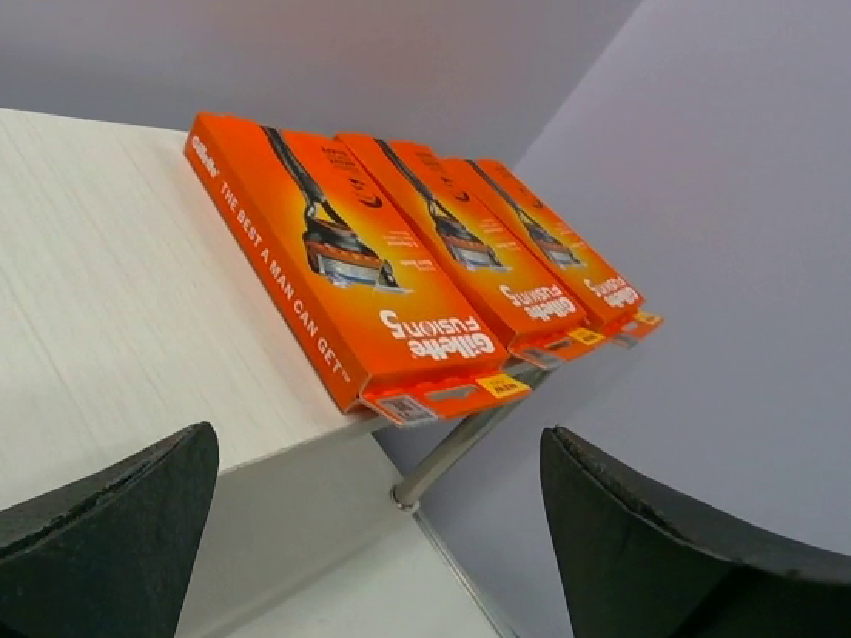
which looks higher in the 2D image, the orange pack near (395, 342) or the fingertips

In the 2D image, the orange pack near (395, 342) appears higher than the fingertips.

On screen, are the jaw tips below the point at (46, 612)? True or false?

False.

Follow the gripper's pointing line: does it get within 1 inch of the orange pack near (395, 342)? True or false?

False

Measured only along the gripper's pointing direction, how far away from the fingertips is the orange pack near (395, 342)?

Around 3.6 inches forward.

